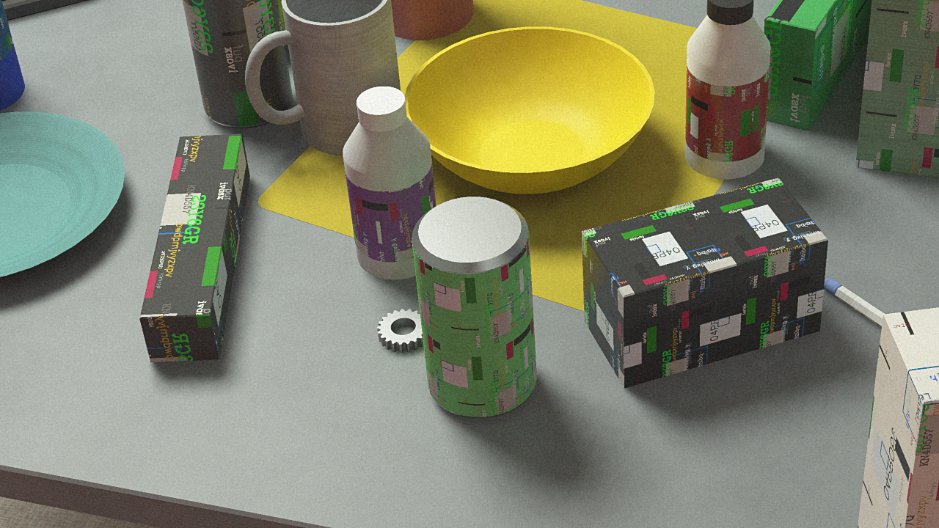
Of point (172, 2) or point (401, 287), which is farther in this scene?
point (172, 2)

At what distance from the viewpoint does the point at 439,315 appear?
993 mm

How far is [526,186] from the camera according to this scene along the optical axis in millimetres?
1155

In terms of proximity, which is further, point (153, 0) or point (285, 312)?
point (153, 0)

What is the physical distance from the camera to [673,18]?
1.355 meters

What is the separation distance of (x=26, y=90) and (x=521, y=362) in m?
0.519

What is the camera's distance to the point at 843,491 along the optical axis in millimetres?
982

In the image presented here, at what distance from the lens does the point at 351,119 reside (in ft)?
4.026

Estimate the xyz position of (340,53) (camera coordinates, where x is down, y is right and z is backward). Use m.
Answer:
(-0.143, -0.087, -1.191)

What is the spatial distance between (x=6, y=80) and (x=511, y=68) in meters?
0.378

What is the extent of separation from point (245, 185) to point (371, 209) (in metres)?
0.144

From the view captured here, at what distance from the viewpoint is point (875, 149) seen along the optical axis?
1.186 metres

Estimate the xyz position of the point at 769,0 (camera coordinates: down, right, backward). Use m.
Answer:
(-0.205, 0.233, -1.366)

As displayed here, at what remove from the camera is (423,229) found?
988 millimetres

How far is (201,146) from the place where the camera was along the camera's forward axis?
1.203 meters

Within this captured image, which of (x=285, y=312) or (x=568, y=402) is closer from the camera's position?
(x=568, y=402)

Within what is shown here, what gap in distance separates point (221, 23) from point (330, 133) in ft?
0.352

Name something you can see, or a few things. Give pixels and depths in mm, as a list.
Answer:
- box (703,281): 1019 mm
- gear (397,323): 1105 mm
